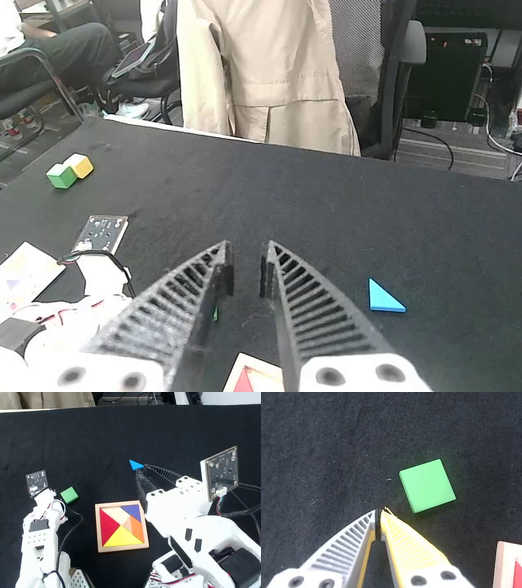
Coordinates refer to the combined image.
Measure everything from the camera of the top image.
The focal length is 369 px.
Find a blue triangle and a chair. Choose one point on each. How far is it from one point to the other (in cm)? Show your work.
Blue triangle: at (383, 298), depth ~ 39.4 cm
Chair: at (371, 66), depth ~ 72.8 cm
Gap in the image plane ~ 36.8 cm
Depth gap = 72.8 - 39.4 = 33.4 cm
Straight-line distance = sqrt(gap in the image plane**2 + depth gap**2) = sqrt(36.8**2 + 33.4**2) = 49.7 cm
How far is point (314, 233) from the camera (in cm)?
47.1
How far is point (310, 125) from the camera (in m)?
0.752
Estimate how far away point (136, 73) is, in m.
1.413
